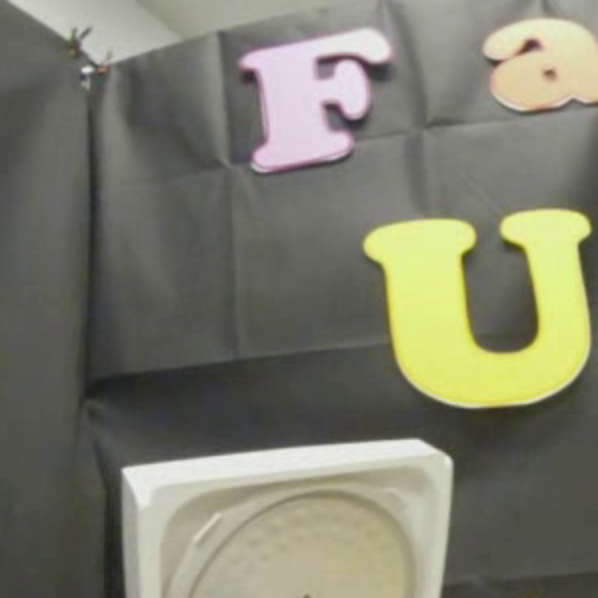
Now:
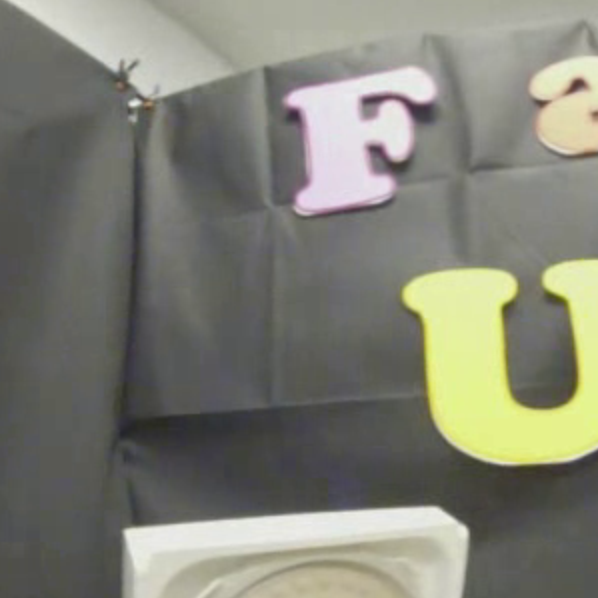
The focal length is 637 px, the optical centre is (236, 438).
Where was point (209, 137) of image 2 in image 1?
[163, 99]
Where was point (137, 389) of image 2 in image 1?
[100, 347]
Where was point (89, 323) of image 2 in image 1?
[49, 285]
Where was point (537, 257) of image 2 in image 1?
[494, 207]
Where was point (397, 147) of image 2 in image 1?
[353, 104]
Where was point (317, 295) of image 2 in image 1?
[277, 249]
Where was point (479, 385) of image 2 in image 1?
[441, 331]
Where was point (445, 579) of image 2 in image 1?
[432, 510]
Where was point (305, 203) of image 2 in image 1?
[262, 160]
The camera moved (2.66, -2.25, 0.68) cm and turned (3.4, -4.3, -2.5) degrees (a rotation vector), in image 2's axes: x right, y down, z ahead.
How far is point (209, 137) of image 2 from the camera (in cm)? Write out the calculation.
In image 1: (163, 99)
Lens distortion: too large to triangulate
Estimated depth ≈ 123.3 cm
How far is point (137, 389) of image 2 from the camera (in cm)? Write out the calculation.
In image 1: (100, 347)
Lens distortion: too large to triangulate
Estimated depth ≈ 117.6 cm
